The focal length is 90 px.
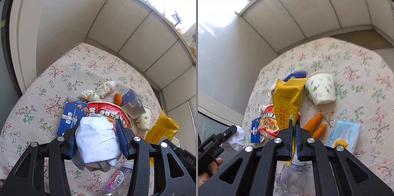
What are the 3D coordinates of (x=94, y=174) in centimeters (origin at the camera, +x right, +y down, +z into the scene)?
(-0.8, 17.6, 16.0)

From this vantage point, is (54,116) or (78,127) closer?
(78,127)

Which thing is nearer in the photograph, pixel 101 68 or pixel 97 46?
pixel 101 68

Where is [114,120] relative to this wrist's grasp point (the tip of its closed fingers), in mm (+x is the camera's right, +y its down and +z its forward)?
(36, 15, 76)

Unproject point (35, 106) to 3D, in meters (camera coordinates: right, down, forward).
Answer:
(-0.149, 0.020, 0.184)

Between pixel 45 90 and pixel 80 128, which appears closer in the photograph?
pixel 80 128

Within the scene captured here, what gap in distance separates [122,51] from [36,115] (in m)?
0.984

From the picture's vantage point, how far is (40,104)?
0.635ft

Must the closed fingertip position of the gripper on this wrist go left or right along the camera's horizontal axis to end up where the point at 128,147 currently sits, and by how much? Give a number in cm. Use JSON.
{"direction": "right", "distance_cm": 2.3}

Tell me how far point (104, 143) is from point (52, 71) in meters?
0.256

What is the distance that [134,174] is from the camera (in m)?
0.039

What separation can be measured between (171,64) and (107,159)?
3.894ft

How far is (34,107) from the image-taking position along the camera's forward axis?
0.597 ft

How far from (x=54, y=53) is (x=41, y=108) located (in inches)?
17.25

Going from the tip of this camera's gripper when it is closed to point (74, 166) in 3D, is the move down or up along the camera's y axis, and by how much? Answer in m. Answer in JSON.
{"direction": "down", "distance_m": 0.112}

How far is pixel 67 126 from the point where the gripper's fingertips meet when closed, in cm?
9.1

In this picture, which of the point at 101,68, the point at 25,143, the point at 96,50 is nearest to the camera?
the point at 25,143

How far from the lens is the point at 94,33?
0.808 m

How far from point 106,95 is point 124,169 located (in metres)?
0.226

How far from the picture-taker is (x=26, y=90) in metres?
0.210

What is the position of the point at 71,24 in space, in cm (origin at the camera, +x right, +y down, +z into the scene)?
(-16.2, -44.8, 41.7)

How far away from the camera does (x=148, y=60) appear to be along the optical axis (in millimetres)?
870

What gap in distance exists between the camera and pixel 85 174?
0.504 ft

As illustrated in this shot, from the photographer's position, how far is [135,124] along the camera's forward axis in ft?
0.978

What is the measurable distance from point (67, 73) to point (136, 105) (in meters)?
0.225

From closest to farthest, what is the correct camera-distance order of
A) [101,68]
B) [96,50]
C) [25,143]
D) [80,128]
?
[80,128] → [25,143] → [101,68] → [96,50]

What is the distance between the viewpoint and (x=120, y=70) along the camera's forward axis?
0.408 meters
